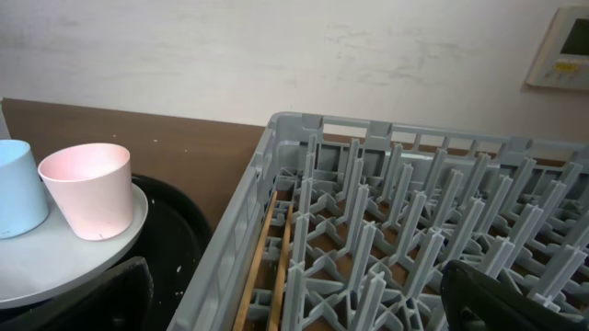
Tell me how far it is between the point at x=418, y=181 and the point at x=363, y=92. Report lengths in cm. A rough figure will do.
22 centimetres.
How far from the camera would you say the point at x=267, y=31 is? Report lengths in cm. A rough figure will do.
55 centimetres.
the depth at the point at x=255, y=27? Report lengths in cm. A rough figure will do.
54 centimetres.
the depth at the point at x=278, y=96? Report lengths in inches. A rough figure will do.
24 inches.
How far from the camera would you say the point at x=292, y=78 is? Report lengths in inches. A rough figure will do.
23 inches.
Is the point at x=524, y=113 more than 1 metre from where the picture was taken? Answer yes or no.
No.
